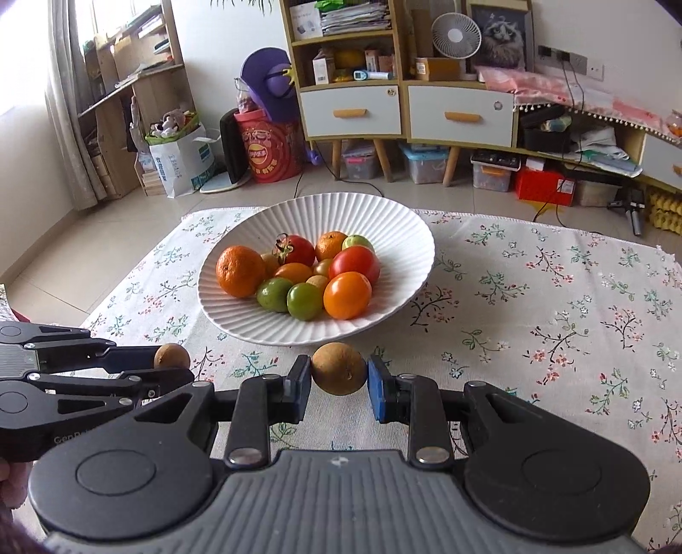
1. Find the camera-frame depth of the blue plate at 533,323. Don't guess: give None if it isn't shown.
None
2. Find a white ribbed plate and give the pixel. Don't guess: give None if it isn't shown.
400,226
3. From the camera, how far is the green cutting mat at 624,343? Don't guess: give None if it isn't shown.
None
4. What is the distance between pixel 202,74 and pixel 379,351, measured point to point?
Approx. 173.7 centimetres
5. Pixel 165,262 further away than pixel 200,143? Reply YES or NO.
NO
